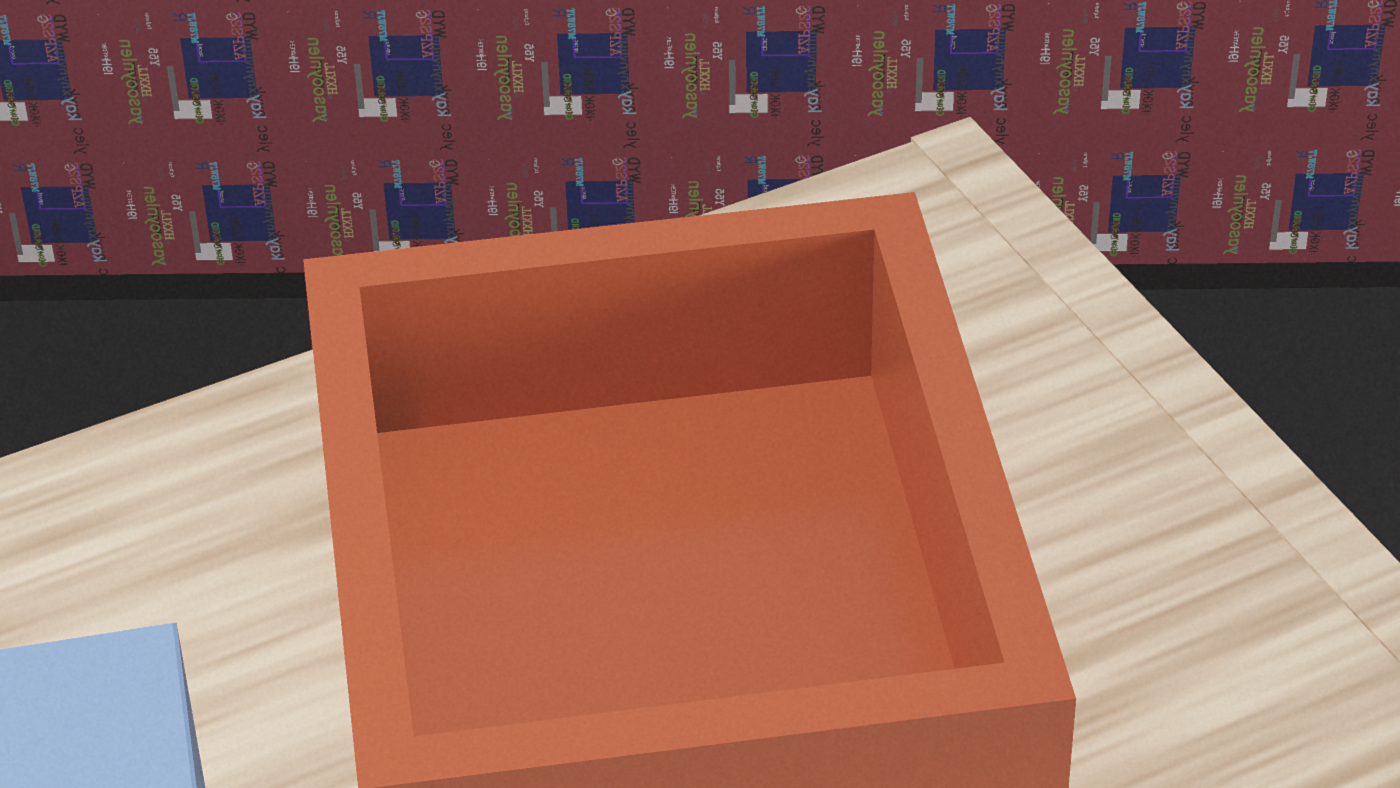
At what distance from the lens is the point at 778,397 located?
1.533 feet

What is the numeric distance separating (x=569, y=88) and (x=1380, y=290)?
0.39m

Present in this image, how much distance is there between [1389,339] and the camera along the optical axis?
49.28 inches

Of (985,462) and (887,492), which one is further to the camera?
(887,492)

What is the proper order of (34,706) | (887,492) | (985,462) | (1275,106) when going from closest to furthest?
(34,706)
(985,462)
(887,492)
(1275,106)

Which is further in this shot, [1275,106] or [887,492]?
[1275,106]

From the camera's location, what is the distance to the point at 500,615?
0.44 m

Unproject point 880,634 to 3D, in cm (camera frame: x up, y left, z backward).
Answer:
(-3.1, -2.3, -43.4)

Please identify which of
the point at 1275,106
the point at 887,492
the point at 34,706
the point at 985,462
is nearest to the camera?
the point at 34,706

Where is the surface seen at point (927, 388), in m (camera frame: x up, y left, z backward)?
(0.001, -0.029, -0.429)

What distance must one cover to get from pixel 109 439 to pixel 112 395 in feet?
2.58

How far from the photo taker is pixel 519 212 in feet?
3.48

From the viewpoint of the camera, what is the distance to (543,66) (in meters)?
1.02

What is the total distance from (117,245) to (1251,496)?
2.204 feet

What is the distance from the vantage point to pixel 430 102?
40.66 inches

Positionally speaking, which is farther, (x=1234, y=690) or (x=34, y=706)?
(x=1234, y=690)

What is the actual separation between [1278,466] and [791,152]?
594mm

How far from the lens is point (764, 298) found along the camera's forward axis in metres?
0.46

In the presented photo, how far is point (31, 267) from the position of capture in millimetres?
1078

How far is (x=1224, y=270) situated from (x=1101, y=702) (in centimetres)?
66.4

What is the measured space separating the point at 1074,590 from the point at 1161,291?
33.17 inches

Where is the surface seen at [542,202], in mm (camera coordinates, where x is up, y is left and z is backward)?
(60, 49, -1059)

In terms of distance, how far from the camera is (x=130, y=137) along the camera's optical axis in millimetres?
1042
